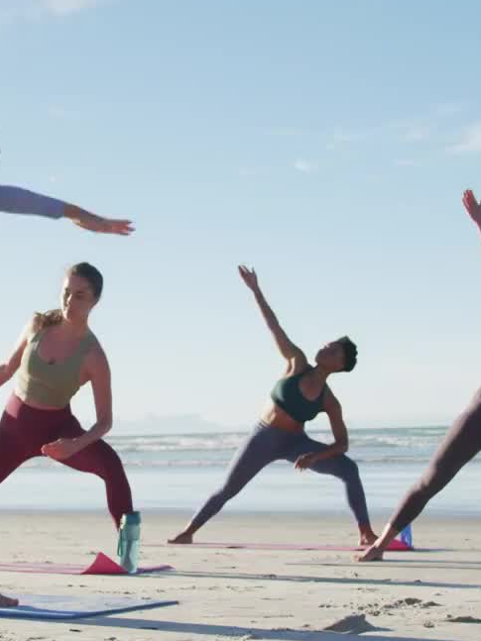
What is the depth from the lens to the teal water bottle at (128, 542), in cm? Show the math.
Opposite edges: (132, 511), (128, 573)
Real span parallel to the image plane ≈ 30.4 cm
Apparent span = √((132 - 128)² + (573 - 511)²) = 62 px
Focal length ≈ 1400 px
Depth = focal length × real span / apparent span = 1400 × 30.4 / 62 = 686.5 cm
